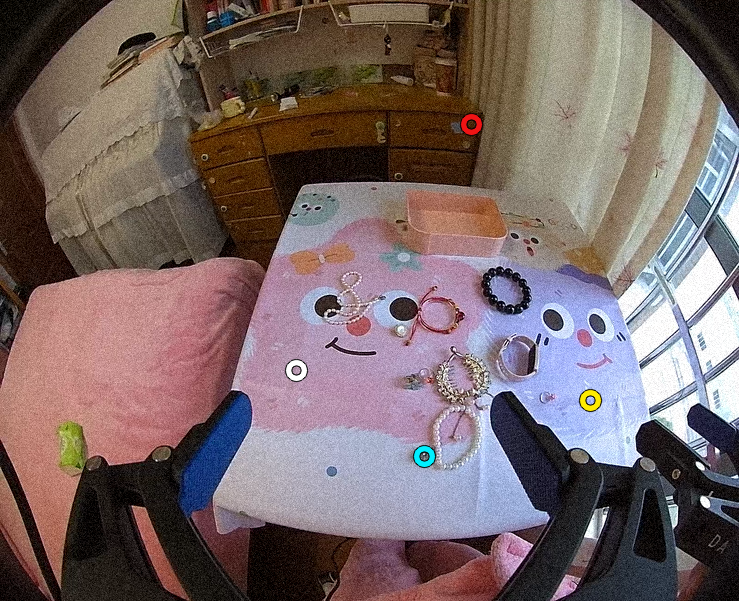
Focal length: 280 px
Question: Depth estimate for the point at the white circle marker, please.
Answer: 371 mm

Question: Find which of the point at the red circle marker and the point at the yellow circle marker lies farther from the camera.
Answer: The point at the red circle marker

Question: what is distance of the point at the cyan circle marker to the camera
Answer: 298 mm

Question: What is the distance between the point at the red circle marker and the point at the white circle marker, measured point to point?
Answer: 1008 mm

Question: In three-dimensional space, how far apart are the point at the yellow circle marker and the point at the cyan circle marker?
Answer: 263 mm

